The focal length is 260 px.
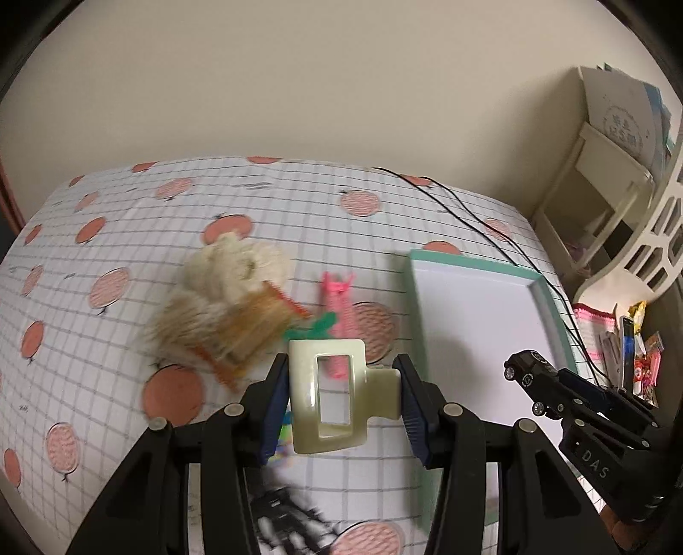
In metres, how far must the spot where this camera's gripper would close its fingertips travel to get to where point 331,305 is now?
0.115

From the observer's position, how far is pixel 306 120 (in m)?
0.409

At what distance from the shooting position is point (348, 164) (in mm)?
480

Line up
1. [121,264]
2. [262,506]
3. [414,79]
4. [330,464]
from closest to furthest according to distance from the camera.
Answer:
[262,506] → [330,464] → [121,264] → [414,79]

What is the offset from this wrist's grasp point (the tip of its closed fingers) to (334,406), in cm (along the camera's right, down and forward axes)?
(-0.5, 6.1, 8.0)

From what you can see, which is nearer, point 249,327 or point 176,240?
point 249,327

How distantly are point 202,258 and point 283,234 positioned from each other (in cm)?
11.0

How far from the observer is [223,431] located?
0.207 ft

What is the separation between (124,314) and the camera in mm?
224

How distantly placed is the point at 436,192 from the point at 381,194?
0.119m

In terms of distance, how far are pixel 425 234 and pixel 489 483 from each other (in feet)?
1.072

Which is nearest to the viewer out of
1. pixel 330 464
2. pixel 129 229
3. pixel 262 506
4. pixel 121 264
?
pixel 262 506

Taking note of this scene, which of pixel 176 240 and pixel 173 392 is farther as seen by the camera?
pixel 176 240

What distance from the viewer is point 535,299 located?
0.315m

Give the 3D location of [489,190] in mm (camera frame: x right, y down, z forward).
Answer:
(341, -237, 497)

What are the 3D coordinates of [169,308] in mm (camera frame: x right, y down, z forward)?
(-163, 14, 213)

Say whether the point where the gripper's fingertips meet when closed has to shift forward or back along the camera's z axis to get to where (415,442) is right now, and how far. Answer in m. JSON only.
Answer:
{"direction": "back", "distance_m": 0.055}

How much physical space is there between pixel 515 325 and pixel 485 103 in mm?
410

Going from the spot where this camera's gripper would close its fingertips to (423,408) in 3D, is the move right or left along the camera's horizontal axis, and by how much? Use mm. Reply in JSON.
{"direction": "right", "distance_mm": 27}

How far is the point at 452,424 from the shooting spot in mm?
67

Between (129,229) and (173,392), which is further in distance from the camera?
(129,229)

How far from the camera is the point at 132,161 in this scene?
1.379ft

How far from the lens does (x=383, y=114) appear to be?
396mm

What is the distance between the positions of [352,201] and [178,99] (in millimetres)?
426

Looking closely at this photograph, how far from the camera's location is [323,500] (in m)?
0.161

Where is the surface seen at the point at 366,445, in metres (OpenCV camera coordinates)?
(0.022, 0.127, 0.193)

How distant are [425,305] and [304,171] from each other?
1.001ft
